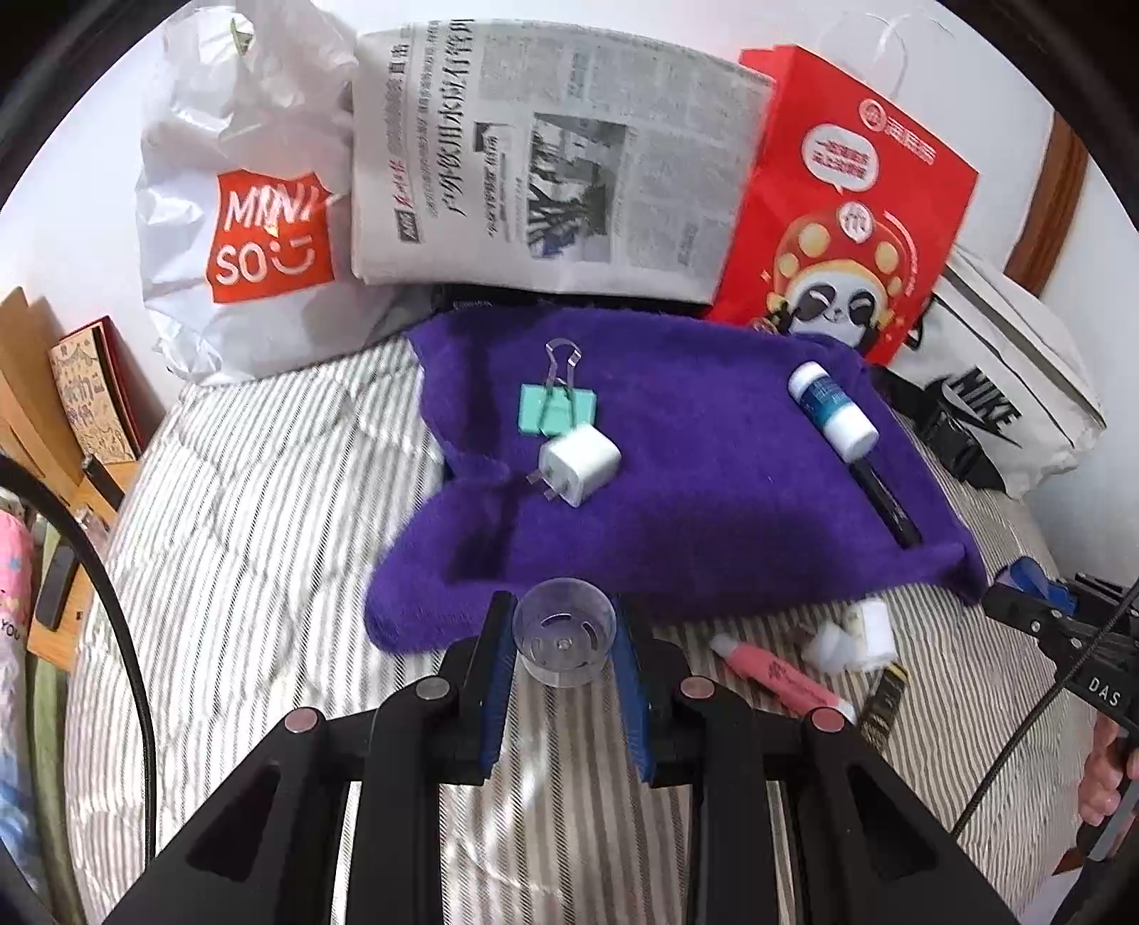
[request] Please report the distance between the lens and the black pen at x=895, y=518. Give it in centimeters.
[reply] The depth is 23.6 cm.
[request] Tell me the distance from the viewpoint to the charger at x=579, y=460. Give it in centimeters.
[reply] It's 20.9 cm away.
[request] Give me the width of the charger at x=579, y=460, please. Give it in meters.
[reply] It's about 0.038 m across.
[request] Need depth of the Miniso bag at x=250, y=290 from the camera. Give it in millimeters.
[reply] Close to 189 mm.
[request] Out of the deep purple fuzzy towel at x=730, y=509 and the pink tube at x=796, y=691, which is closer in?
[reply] The pink tube, it seems.
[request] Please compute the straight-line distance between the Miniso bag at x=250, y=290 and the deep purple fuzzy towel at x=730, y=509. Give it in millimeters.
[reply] Straight line: 311 mm.
